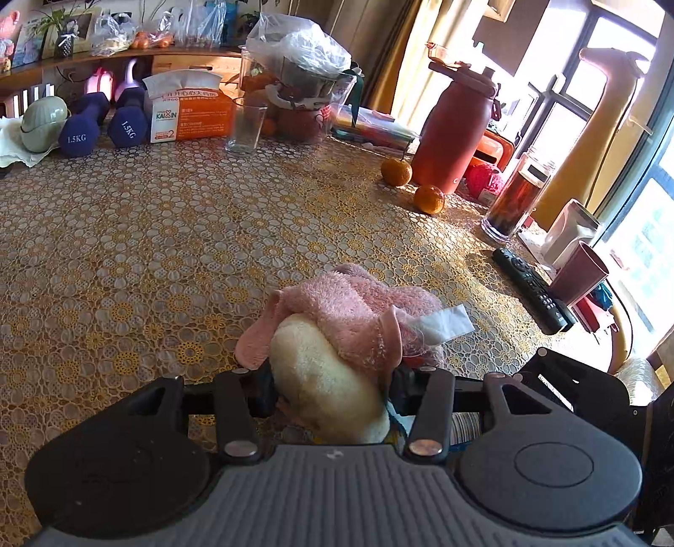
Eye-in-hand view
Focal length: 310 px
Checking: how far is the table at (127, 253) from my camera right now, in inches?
It's 9.3 in away.
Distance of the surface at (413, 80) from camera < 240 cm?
yes
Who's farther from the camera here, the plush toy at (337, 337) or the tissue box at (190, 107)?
It would be the tissue box.
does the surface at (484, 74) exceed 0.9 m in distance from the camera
no
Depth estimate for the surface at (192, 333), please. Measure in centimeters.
21.1 cm.
